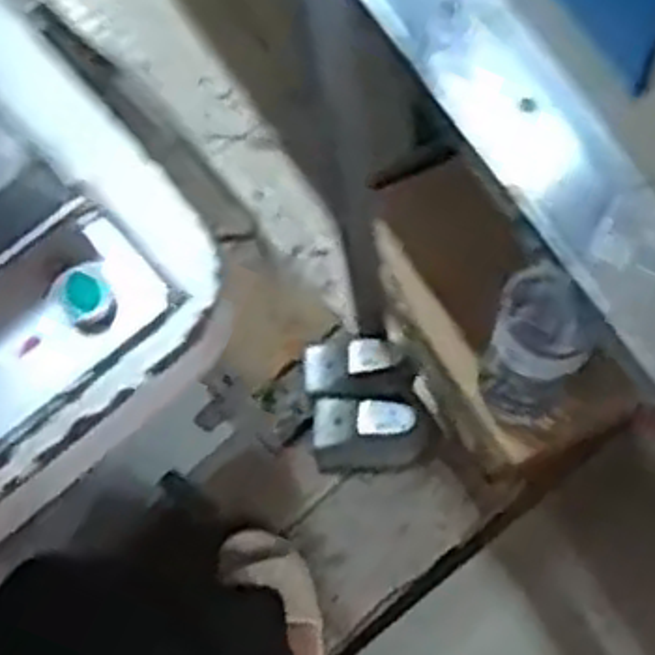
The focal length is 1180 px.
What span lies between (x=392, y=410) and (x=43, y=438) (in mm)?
744

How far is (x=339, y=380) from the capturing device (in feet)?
4.269

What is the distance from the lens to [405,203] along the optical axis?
1.174m

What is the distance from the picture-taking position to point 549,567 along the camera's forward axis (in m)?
1.320

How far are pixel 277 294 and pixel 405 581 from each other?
1.163ft

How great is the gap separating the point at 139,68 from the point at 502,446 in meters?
0.823

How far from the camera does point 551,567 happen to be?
1.320 metres

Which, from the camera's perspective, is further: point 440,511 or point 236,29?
point 236,29

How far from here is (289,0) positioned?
1.513m

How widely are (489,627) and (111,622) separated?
0.614 meters

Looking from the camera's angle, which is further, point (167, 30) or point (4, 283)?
point (167, 30)

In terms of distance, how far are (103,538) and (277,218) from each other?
0.589 meters

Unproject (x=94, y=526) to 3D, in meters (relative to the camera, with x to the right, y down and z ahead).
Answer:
(-0.204, 0.176, 1.067)

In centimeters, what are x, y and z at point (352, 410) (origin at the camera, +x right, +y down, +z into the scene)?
(2.8, 9.1, 128.7)

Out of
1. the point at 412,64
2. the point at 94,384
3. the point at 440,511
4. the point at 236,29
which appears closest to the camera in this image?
the point at 94,384

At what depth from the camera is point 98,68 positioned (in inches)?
60.53

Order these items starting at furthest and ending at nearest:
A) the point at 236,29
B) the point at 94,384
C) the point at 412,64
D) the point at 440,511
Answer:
the point at 236,29 → the point at 440,511 → the point at 412,64 → the point at 94,384

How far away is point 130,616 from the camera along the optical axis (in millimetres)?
835

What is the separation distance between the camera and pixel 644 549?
4.224 feet

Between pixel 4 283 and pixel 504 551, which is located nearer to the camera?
pixel 4 283

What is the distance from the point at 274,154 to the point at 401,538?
55.2cm

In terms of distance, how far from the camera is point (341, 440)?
1.293m

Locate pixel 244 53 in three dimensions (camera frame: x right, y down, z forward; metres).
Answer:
(-0.108, -0.362, 1.570)
